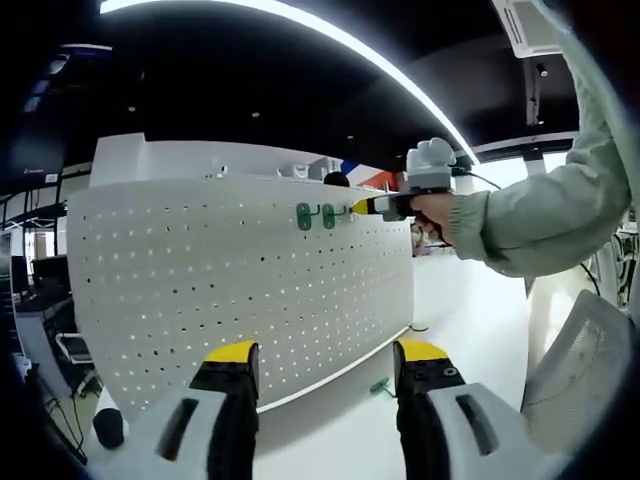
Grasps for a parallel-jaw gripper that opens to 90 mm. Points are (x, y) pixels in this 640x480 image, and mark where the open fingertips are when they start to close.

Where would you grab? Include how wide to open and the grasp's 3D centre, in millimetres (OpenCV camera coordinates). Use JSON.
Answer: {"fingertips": [[368, 385], [396, 388]], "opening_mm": 53, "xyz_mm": [103, 255, 305]}

